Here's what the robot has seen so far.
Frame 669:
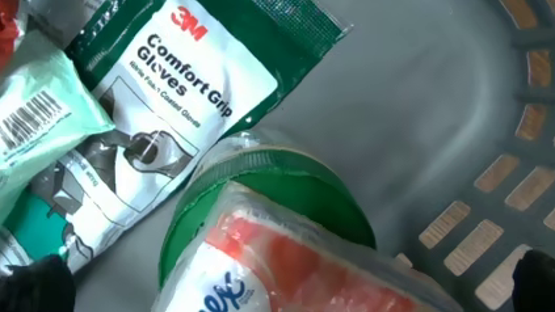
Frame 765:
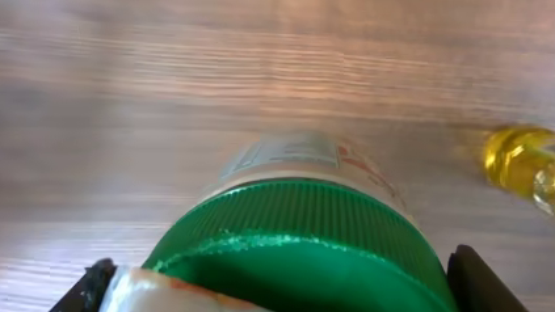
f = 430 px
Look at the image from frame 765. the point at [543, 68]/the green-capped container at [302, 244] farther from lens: The point at [543, 68].
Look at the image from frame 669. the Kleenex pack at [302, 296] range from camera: 9.9 centimetres.
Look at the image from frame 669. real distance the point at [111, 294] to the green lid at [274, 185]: 13.2 centimetres.
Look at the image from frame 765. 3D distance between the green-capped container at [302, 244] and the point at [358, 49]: 22.8 centimetres.
